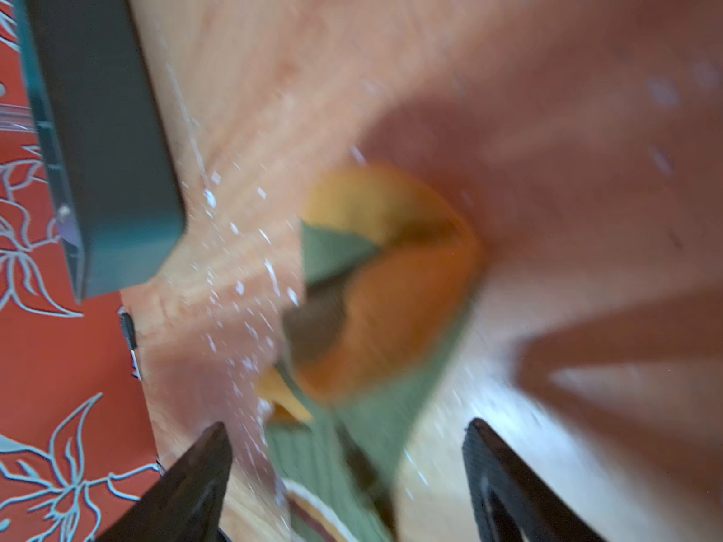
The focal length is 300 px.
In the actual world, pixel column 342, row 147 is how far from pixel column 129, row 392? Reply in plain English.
Going straight from pixel column 342, row 147 to pixel column 129, row 392 covers 79 cm.
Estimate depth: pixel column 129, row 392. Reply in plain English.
Pixel column 129, row 392 has a depth from the camera of 66 cm.
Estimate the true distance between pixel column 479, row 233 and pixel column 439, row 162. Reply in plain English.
The distance separating pixel column 479, row 233 and pixel column 439, row 162 is roughly 3 cm.
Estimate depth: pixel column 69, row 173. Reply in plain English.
The distance from the camera to pixel column 69, row 173 comes out to 23 cm.
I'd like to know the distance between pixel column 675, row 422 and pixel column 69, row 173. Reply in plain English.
A string stretched from pixel column 675, row 422 to pixel column 69, row 173 would measure 36 cm.
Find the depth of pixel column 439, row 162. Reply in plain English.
The scene depth at pixel column 439, row 162 is 11 cm.
